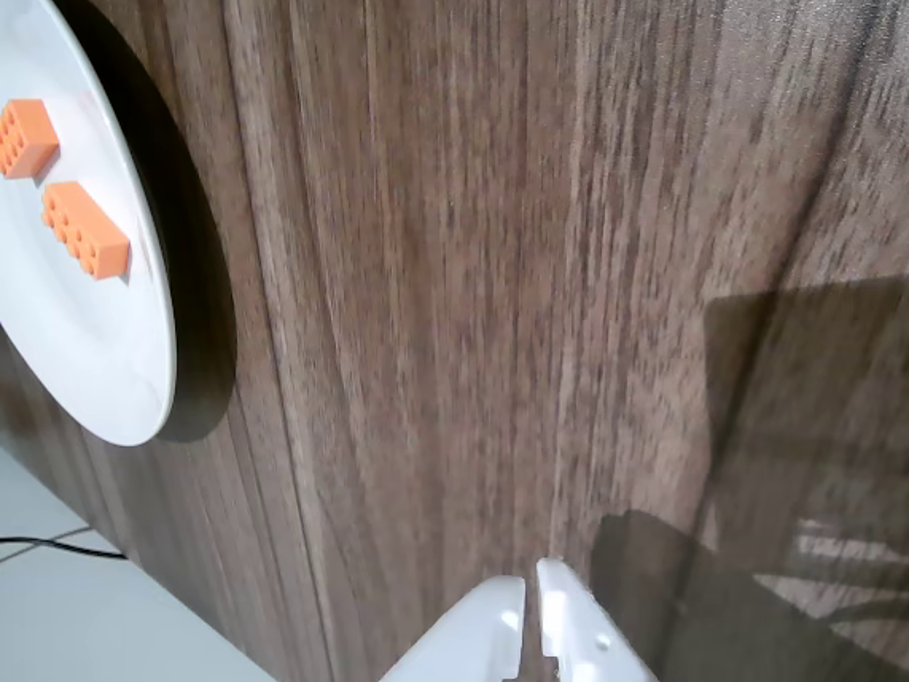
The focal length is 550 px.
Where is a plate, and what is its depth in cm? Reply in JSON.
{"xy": [112, 392], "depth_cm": 25.0}
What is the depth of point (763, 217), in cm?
9.2
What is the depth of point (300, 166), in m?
0.153
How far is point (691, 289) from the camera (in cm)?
10.3
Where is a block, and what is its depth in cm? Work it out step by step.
Pixel: (88, 230)
Endpoints: (46, 187), (124, 275)
Size in pixels = √((124 - 46)² + (275 - 187)²) = 118 px
Actual size ≈ 4.3 cm
Distance = focal length · actual size / size in pixels = 550 · 4.3 / 118 = 20.0 cm
